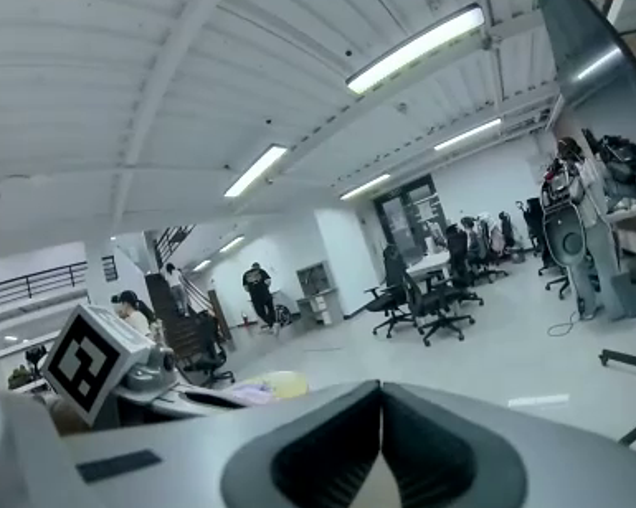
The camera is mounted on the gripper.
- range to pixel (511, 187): 3.63 metres
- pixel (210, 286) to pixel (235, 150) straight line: 3.57 metres
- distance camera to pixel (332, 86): 2.25 metres
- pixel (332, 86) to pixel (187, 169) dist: 1.87 metres
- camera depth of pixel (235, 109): 2.24 metres
